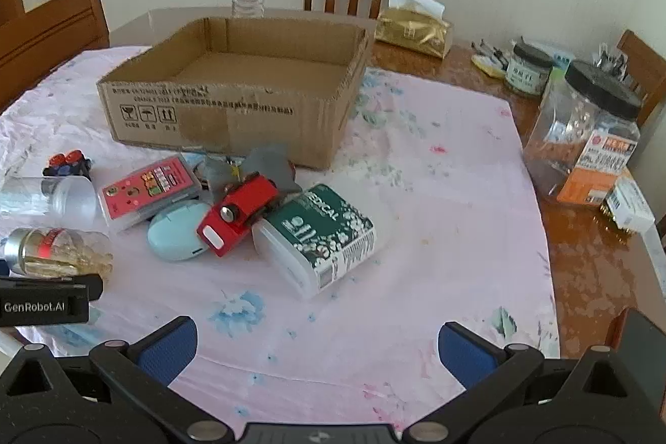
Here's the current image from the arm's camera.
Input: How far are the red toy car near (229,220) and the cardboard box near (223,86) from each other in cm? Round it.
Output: 13 centimeters.
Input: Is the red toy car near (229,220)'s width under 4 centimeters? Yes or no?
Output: Yes.
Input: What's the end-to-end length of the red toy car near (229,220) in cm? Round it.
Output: 6 centimeters.
